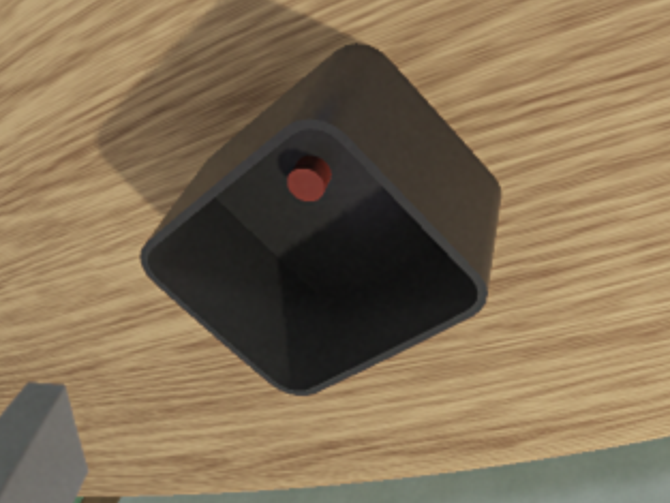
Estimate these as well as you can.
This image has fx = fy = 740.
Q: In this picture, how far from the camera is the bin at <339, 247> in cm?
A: Somewhere near 38.7 centimetres.
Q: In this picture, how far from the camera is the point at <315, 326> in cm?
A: Somewhere near 39.5 centimetres.
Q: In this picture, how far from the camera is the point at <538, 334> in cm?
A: Somewhere near 39.4 centimetres.
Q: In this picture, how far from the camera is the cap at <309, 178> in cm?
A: Somewhere near 35.0 centimetres.
